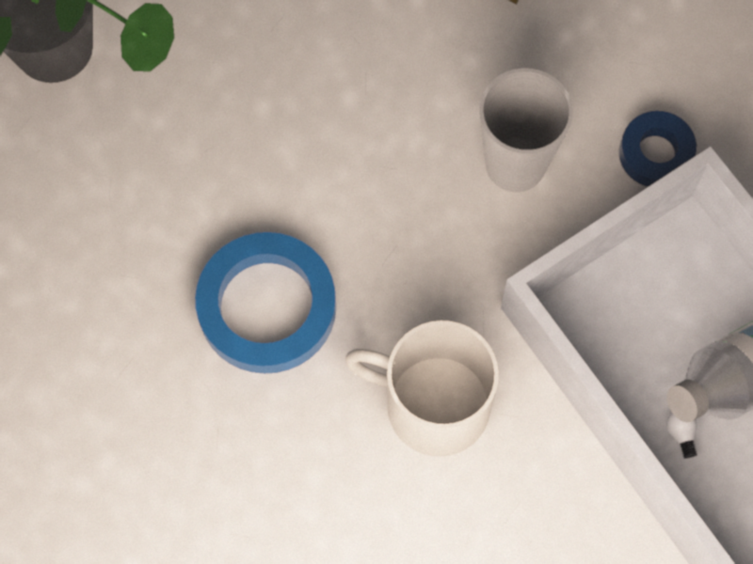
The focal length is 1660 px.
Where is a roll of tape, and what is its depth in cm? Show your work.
Position in the image: (249, 257)
Opposite edges: (249, 234), (283, 371)
Apparent size = √((283 - 249)² + (371 - 234)²) = 141 px
Real size ≈ 11.7 cm
Distance from the camera = focal length × real size / apparent size = 1660 × 11.7 / 141 = 137.7 cm
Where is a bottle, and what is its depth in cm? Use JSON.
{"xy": [717, 380], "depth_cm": 125.1}
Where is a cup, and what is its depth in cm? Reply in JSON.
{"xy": [524, 125], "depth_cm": 139.1}
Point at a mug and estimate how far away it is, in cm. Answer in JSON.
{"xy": [435, 385], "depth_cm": 134.4}
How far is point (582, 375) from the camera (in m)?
1.272
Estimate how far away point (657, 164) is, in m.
1.387
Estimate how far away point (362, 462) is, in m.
1.328
